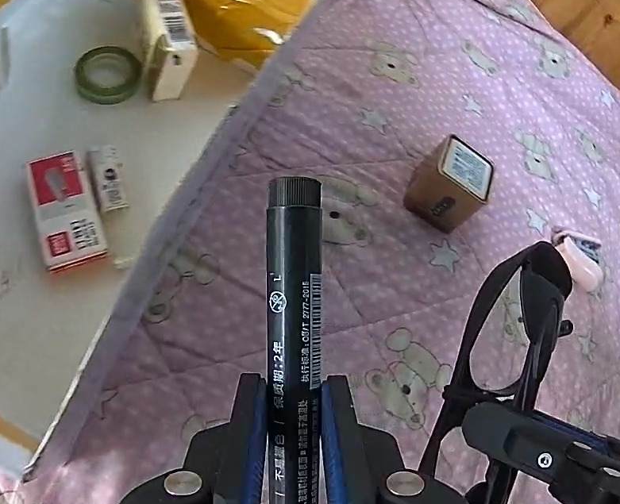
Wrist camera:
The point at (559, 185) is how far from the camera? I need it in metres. 0.461 m
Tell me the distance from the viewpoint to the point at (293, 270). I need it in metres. 0.115 m
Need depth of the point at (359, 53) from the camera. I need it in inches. 16.6 in
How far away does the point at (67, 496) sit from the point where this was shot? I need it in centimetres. 21.1 cm
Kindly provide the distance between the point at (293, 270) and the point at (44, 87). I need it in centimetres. 27.4 cm
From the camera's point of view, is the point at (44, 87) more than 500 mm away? No
